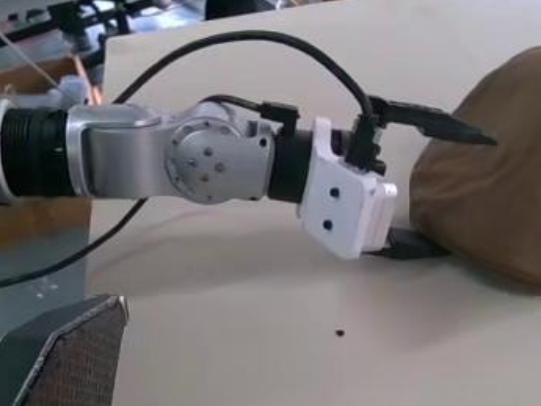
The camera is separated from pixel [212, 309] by 40.5 cm.
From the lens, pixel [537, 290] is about 40.0 cm away.
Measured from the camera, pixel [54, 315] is 8.2 cm away.
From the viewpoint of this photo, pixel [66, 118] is 38.7 cm away.
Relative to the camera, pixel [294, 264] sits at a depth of 43.5 cm.
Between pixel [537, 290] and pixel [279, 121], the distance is 19.8 cm.
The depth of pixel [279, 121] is 38.3 cm.
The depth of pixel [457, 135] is 37.4 cm.
